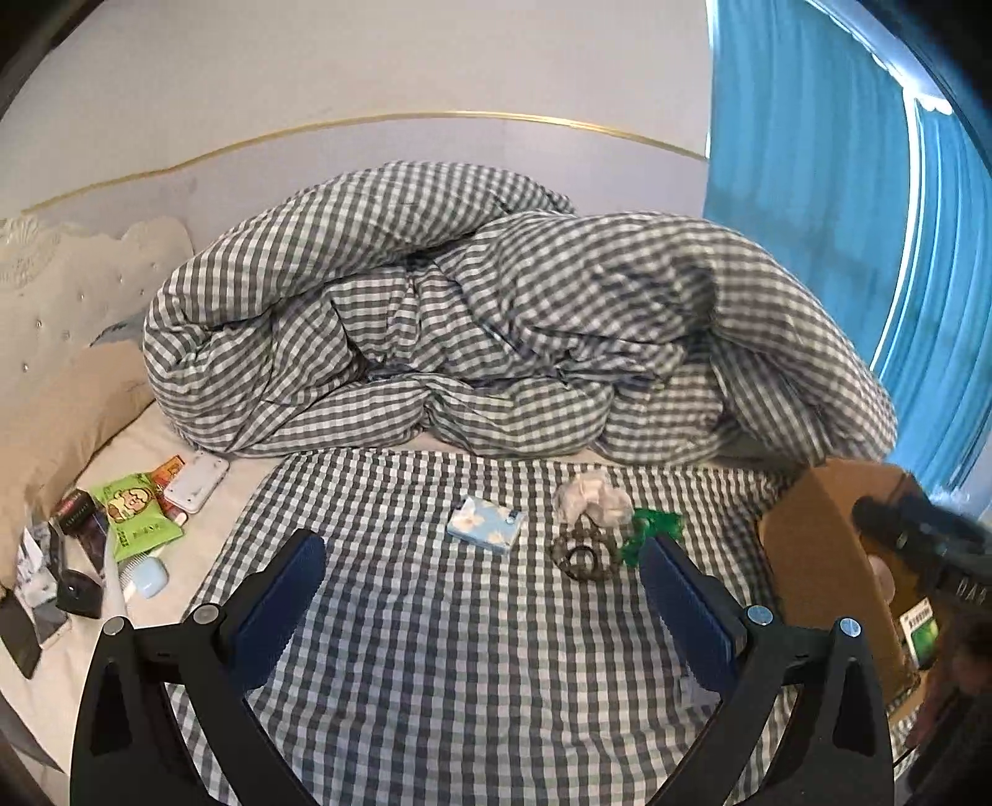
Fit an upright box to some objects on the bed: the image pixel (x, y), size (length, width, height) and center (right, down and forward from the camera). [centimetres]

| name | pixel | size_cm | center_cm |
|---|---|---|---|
| green plastic wrapper | [647, 522] | [7.2, 5.1, 3.5] | [18.0, 14.7, 39.8] |
| blue floral tissue pack | [483, 523] | [7.3, 5.0, 2.1] | [-1.0, 13.6, 40.7] |
| crumpled white tissue | [591, 493] | [7.6, 6.5, 5.6] | [11.0, 11.5, 42.2] |

